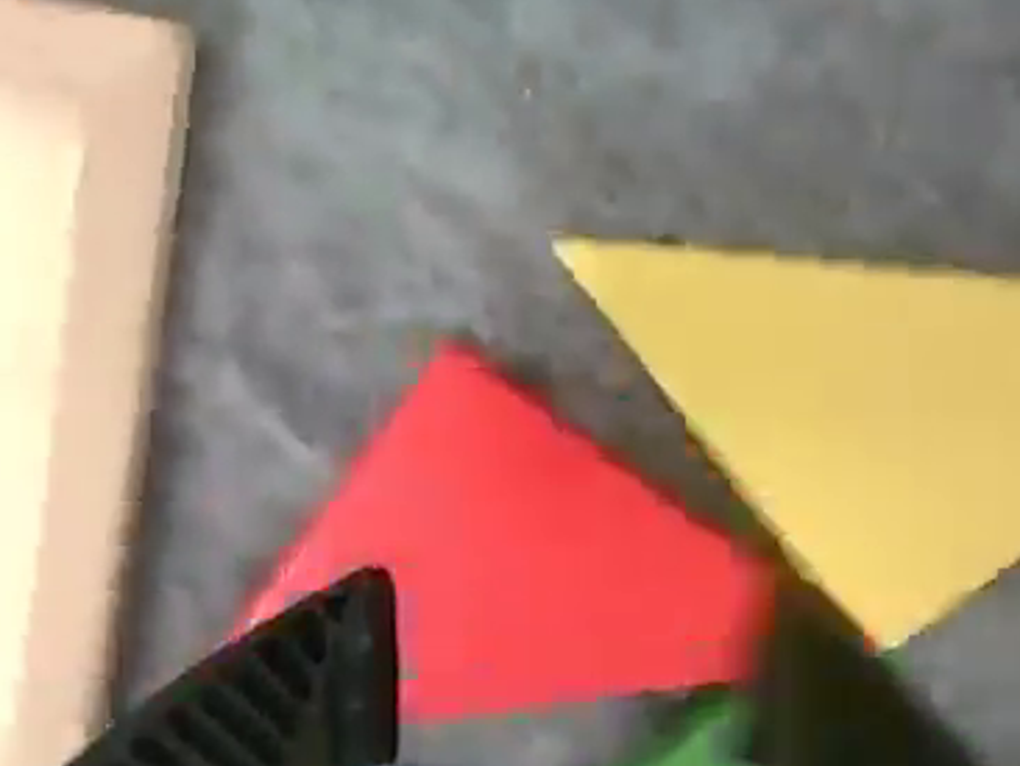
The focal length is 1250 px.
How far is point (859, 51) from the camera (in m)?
0.157
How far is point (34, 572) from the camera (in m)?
0.168
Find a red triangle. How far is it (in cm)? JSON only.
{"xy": [519, 538], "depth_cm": 16.0}
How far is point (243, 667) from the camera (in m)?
0.112
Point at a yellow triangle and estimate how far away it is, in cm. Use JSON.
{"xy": [912, 416], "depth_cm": 15.0}
